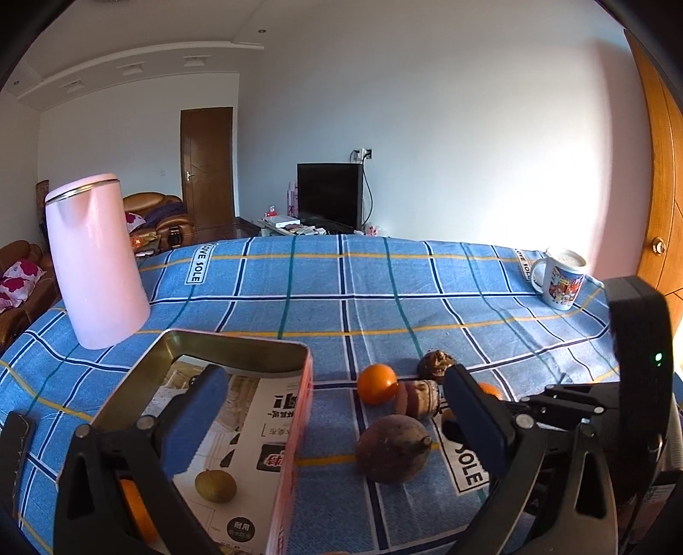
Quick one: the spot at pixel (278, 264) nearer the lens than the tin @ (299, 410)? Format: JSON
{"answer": false}
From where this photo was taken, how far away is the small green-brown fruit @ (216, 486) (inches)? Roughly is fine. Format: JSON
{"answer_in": 5}
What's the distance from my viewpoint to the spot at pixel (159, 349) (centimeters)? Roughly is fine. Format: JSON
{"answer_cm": 20}
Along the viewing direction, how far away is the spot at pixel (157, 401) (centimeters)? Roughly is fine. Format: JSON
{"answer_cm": 19}
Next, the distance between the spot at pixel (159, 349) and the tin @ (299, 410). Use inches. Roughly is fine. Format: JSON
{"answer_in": 6}
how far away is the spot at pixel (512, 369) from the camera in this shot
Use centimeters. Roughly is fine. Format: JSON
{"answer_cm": 24}
